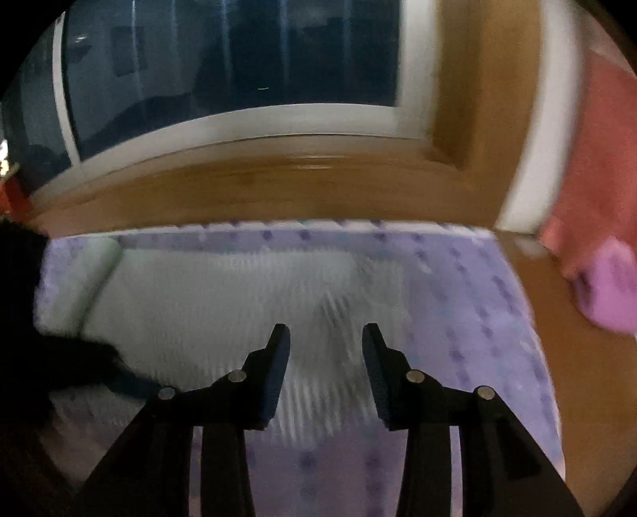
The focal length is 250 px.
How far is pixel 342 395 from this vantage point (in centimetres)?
14.8

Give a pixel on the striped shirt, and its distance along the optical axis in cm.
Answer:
(223,302), 19.4 cm

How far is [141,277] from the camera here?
20.9 cm

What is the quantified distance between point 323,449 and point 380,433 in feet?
0.12

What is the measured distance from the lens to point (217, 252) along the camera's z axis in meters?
0.23

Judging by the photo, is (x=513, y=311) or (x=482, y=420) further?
(x=513, y=311)

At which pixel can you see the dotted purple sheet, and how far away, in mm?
(469, 318), 184 mm

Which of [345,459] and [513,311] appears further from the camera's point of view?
[513,311]

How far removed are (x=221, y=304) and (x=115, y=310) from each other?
126 mm

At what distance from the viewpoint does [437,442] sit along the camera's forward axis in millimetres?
49

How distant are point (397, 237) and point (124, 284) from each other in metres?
0.31

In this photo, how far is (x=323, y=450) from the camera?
121 millimetres

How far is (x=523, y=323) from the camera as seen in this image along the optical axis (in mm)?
174

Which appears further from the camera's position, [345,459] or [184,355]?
[184,355]

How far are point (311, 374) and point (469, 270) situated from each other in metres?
0.19

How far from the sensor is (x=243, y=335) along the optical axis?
0.571ft

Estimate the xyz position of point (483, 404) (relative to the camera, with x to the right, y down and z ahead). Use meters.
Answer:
(0.054, 0.046, 0.059)

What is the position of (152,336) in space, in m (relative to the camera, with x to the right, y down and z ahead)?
(-0.144, 0.059, 0.166)

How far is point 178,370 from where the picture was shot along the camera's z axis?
15.0 centimetres
